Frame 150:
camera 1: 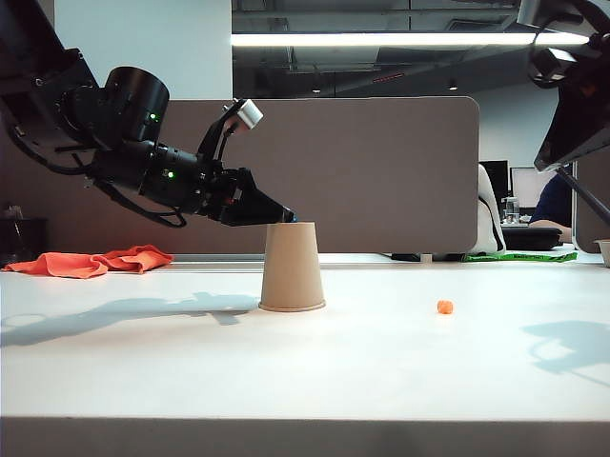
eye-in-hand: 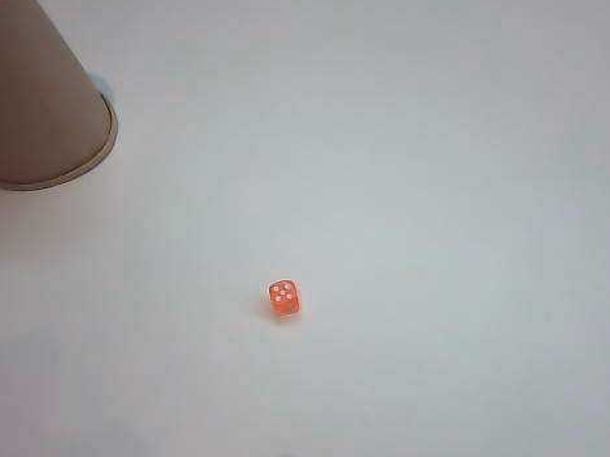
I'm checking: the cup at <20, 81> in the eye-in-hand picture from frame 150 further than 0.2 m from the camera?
yes
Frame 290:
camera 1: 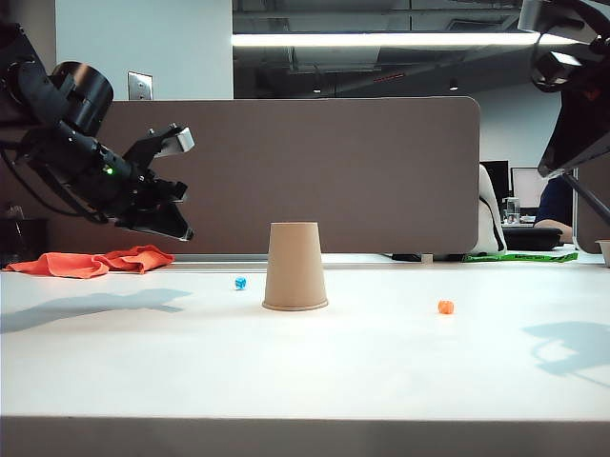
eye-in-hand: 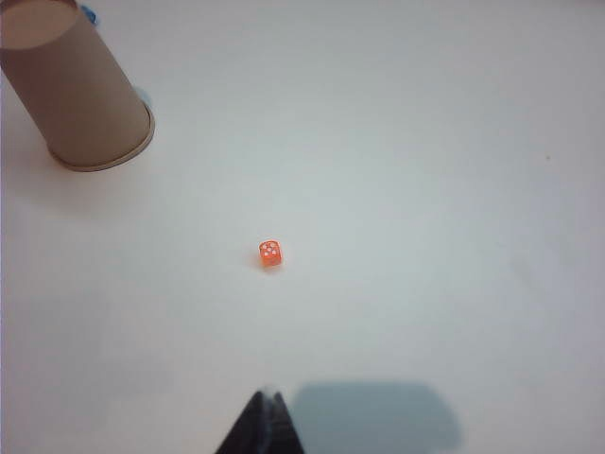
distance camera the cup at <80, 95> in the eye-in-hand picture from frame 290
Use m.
Roughly 0.259 m.
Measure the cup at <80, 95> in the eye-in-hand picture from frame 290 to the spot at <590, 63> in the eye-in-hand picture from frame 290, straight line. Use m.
About 0.382 m apart.
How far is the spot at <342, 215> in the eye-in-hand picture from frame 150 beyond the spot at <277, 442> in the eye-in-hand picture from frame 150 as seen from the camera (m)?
by 0.054 m
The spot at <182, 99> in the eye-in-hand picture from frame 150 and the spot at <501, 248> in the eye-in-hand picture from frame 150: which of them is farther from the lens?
The spot at <182, 99> in the eye-in-hand picture from frame 150.
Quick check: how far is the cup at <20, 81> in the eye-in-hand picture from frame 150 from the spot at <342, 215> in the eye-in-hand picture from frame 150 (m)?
I'd say 0.156 m.
